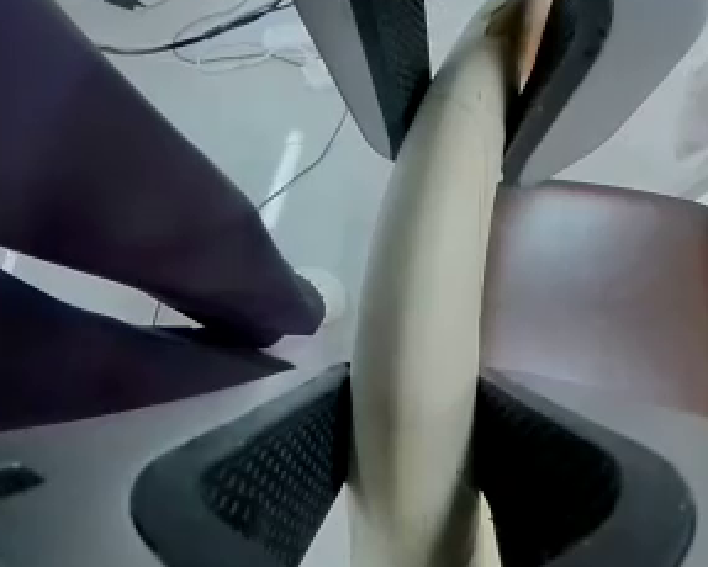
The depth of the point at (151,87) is 963 millimetres.
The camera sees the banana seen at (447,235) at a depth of 102 millimetres.
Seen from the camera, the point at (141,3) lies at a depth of 1037 millimetres.
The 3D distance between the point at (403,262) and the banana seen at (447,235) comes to 15 millimetres.
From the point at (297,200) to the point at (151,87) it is 626 millimetres.
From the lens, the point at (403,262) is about 102 millimetres away.
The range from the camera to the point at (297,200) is 833 millimetres.
